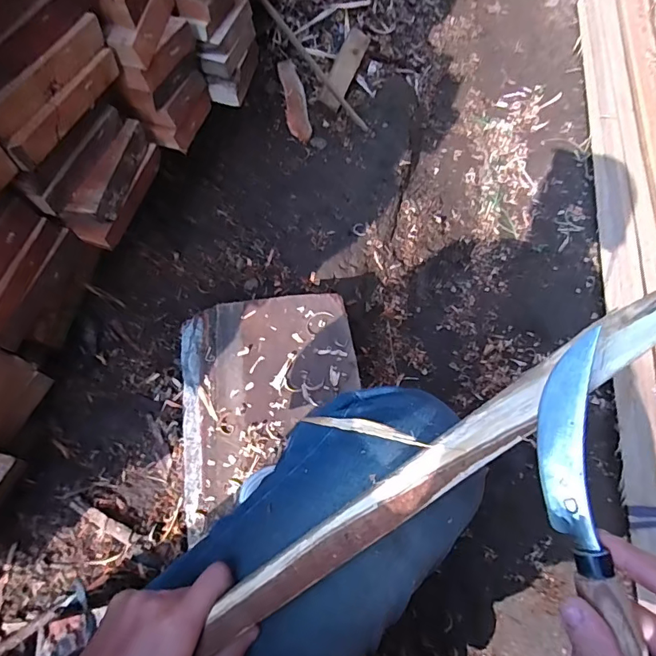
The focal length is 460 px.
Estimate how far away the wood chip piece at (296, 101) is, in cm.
115.5
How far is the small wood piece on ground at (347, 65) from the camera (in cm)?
114.7
